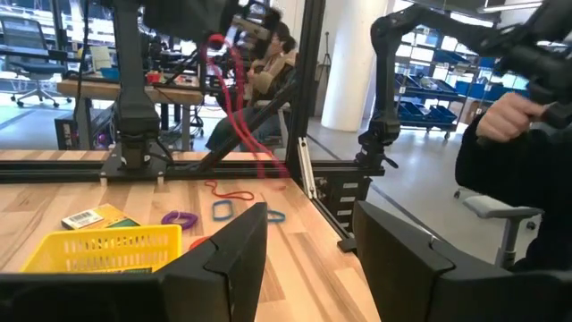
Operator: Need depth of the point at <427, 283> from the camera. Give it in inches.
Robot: 2.4 in
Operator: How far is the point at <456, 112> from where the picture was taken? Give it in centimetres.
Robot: 500.6 cm
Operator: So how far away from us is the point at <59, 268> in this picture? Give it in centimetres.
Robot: 34.2 cm
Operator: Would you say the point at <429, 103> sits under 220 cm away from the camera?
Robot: Nope
